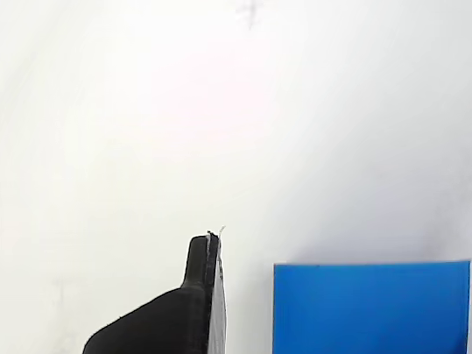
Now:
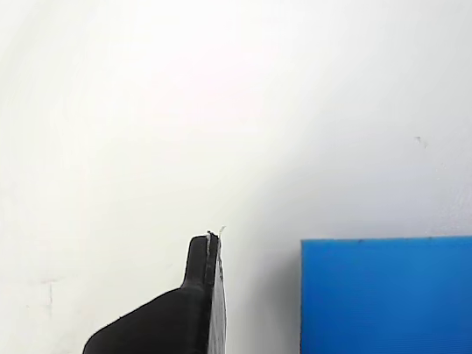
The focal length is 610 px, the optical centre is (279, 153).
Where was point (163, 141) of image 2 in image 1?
[160, 170]
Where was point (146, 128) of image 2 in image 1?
[146, 158]
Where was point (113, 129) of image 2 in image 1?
[118, 157]
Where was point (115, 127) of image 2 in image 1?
[119, 156]
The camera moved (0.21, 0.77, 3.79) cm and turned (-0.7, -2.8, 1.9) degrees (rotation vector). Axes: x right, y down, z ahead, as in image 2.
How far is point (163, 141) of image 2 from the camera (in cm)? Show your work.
Same point in image 1: (160, 170)
Lens distortion: small
Without the rotation = (160, 170) rotated by (0.7, 2.8, -1.9) degrees = (191, 166)
Shift in x = 191 - 163 = 28 px
Pixels from centre = 191 - 279 = -88 px
Depth = (focal length · move right - pixels from centre · move ahead) / shift = (610 · 0.21 - (-88) · 3.79) / 28 = (128.1 - (-333.52)) / 28 = 461.62 / 28 = 16.5 cm
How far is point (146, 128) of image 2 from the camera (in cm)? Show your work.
Same point in image 1: (146, 158)
Lens distortion: small
Without the rotation = (146, 158) rotated by (0.7, 2.8, -1.9) degrees = (177, 154)
Shift in x = 177 - 146 = 31 px
Pixels from centre = 177 - 279 = -102 px
Depth = (focal length · move right - pixels from centre · move ahead) / shift = (610 · 0.21 - (-102) · 3.79) / 31 = (128.1 - (-386.58)) / 31 = 514.68 / 31 = 16.6 cm
